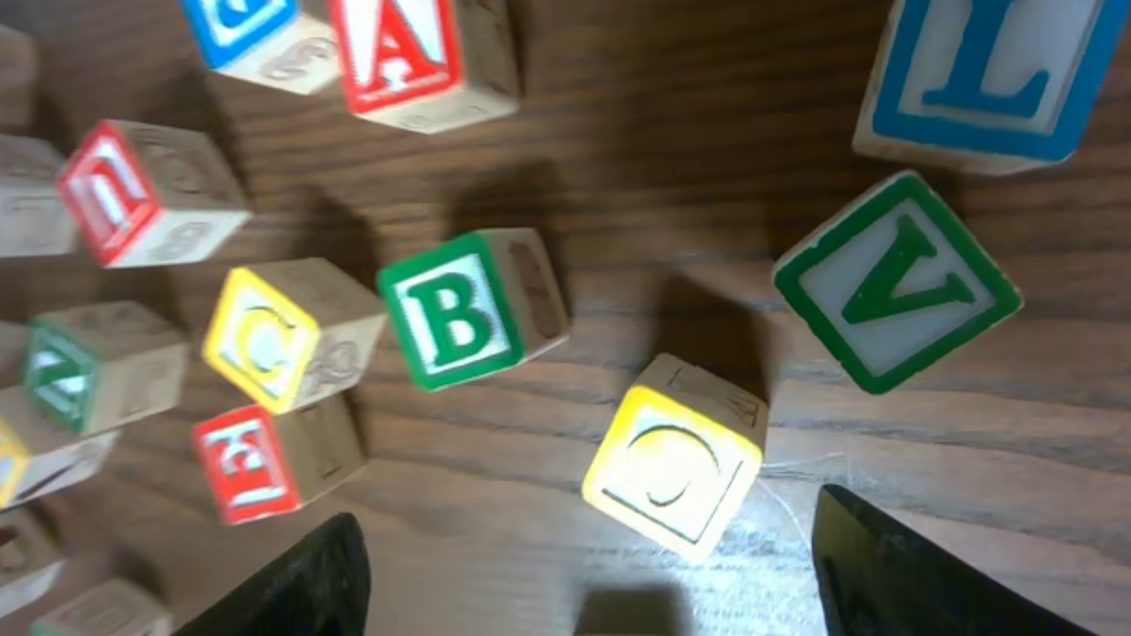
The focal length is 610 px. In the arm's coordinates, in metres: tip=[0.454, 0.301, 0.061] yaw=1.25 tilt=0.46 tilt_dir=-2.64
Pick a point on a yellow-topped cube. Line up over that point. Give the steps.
Yellow-topped cube: pixel (674, 463)
Spot straight below the gripper: (626, 481)
Offset right in the image ≈ 0.011 m
Offset up in the image ≈ 0.005 m
Image right, in the arm's axes = (cos(yaw), sin(yaw)) = (cos(1.25), sin(1.25)) = (0.315, 0.949)
Image up, in the arm's axes = (-sin(yaw), cos(yaw)) = (-0.949, 0.315)
Move = offset right × image right + offset up × image up = 0.011 × (0.315, 0.949) + 0.005 × (-0.949, 0.315) = (-0.001, 0.012) m
Goal = tip + move = (0.454, 0.301) + (-0.001, 0.012) = (0.453, 0.313) m
Distance to move = √((-0.001)² + 0.012²) = 0.012 m
Lined up before the move (within 0.02 m)? 0.012 < 0.02, so yes
